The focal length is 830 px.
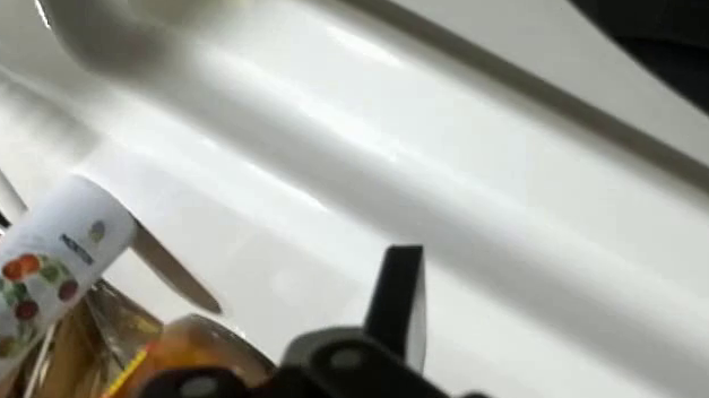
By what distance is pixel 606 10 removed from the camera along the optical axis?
89.6 centimetres

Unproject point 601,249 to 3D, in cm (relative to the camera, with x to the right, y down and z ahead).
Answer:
(7.4, 1.5, 24.4)

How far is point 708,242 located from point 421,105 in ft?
0.318

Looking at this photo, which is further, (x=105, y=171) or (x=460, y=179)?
(x=105, y=171)

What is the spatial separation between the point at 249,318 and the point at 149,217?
70 millimetres

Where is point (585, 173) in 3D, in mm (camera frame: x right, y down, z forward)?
(69, -7, 240)

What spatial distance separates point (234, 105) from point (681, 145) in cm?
14.9

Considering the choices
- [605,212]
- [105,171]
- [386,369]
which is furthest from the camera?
[105,171]

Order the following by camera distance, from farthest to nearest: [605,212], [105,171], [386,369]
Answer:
1. [105,171]
2. [605,212]
3. [386,369]

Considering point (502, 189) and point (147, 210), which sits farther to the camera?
point (147, 210)

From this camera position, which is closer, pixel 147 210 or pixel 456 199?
pixel 456 199

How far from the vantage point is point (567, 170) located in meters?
0.243

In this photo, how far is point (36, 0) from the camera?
310mm

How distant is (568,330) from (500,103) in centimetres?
7.2

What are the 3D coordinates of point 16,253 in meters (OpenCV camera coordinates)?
(-0.133, 0.021, 0.362)

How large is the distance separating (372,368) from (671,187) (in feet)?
0.486

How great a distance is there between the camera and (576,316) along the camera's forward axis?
0.807ft

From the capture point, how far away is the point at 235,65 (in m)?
0.292

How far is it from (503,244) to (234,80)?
109mm

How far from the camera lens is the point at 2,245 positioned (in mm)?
367

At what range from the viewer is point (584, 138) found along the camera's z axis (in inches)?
9.49

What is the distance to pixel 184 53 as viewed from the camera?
300 mm

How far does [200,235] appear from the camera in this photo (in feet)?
1.165
